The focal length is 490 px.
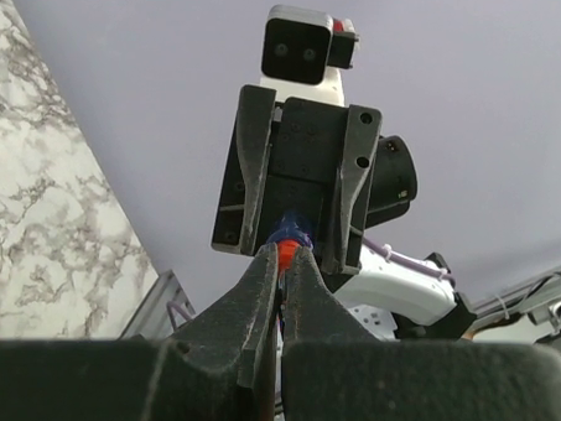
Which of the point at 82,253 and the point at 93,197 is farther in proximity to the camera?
the point at 93,197

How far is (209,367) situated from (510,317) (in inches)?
36.47

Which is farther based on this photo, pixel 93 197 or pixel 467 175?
pixel 467 175

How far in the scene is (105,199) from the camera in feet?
2.46

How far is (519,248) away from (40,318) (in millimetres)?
756

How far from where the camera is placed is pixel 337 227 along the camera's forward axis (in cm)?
23.3

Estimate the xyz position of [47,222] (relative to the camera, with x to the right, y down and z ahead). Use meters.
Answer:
(-0.269, 0.013, 0.576)

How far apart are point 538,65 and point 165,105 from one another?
2.018 ft

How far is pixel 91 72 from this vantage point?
0.77m

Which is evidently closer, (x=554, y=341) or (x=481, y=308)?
(x=554, y=341)

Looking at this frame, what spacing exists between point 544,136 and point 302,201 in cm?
68.1

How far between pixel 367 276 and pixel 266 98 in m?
0.24

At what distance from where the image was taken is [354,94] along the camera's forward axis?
783 millimetres

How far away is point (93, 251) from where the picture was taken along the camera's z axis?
2.125 ft

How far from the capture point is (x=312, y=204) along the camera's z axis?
11.45 inches

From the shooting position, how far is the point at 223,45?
76.3 centimetres

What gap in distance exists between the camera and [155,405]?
1.46 inches

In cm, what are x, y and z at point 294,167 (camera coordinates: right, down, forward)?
(0.8, -2.6, 29.3)

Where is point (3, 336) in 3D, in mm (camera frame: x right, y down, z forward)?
(-242, 109, 438)

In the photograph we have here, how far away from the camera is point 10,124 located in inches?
22.90

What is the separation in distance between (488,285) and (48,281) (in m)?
0.71

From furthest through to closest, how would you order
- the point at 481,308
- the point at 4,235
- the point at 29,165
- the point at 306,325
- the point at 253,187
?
the point at 481,308
the point at 29,165
the point at 4,235
the point at 253,187
the point at 306,325

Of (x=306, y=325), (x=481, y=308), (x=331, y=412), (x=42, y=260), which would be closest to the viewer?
(x=331, y=412)
